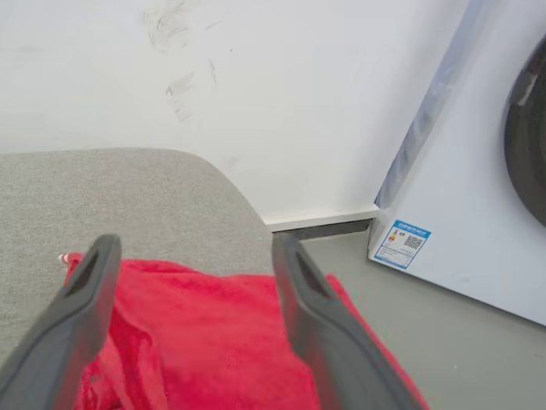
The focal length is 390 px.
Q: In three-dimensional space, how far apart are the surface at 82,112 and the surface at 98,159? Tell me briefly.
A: I get 174 millimeters.
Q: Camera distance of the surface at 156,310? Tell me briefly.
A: The surface at 156,310 sits about 194 millimeters away.
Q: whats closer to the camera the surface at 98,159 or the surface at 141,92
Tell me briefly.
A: Pretty sure it's the surface at 98,159.
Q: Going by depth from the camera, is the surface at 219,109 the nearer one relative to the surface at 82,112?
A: no
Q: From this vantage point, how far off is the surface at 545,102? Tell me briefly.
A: The camera is 672 millimeters from the surface at 545,102.
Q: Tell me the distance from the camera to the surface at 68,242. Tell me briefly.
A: Somewhere near 266 millimeters.
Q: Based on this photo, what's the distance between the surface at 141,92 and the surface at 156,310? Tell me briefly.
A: About 438 millimeters.
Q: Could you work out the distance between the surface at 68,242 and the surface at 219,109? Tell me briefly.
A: The distance is about 407 millimeters.
